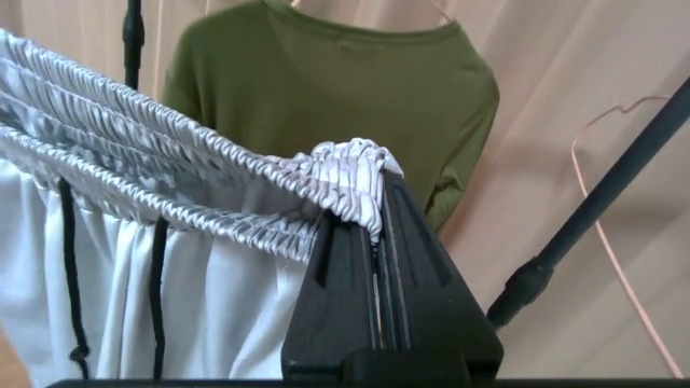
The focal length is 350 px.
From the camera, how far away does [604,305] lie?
0.64 meters

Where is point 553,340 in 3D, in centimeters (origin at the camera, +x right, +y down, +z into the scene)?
(43.4, 29.6, 70.7)

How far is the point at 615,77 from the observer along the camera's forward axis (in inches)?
19.56

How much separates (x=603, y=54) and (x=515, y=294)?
0.38m

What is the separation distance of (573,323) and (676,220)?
26.3 centimetres

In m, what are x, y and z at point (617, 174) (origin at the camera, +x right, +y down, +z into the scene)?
(0.257, -0.020, 0.321)

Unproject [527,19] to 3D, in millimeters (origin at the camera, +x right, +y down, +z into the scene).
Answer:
(279, -265, 517)

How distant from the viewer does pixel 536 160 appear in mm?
587

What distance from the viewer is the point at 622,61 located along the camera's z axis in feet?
1.60

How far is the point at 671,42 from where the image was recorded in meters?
0.46

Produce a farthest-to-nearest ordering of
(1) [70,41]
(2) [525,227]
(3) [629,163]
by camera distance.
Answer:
(1) [70,41], (2) [525,227], (3) [629,163]

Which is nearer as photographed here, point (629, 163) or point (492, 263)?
point (629, 163)

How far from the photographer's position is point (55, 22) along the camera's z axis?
3.098ft

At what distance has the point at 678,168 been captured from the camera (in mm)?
516

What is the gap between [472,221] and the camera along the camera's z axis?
68.1 centimetres

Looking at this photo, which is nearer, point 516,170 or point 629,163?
point 629,163

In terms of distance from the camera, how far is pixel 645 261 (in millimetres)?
581

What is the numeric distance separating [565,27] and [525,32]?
52mm

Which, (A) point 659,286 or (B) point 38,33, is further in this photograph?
(B) point 38,33

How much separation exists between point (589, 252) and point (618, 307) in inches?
4.85

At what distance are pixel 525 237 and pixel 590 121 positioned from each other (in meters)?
0.23

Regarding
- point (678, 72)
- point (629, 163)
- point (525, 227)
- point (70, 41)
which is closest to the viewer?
point (629, 163)

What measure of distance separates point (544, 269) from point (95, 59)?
3.698ft
